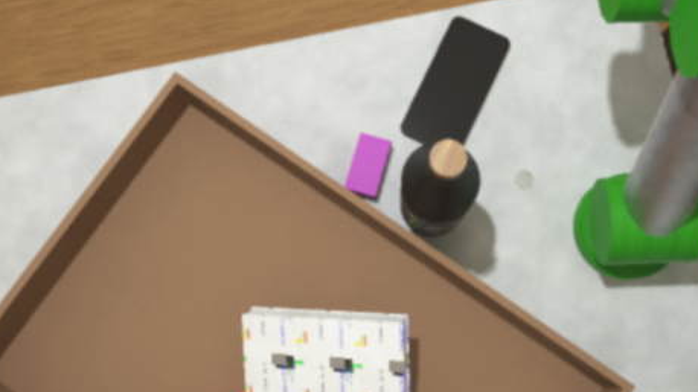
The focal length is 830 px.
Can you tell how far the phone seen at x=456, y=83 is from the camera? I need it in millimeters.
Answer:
974
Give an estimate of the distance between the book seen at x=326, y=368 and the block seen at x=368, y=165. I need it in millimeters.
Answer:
235
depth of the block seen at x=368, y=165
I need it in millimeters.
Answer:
947
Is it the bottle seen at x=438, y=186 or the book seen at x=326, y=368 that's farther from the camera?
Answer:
book
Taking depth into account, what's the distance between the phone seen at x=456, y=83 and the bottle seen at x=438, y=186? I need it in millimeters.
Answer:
284
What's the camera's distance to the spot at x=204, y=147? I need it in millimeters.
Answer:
985
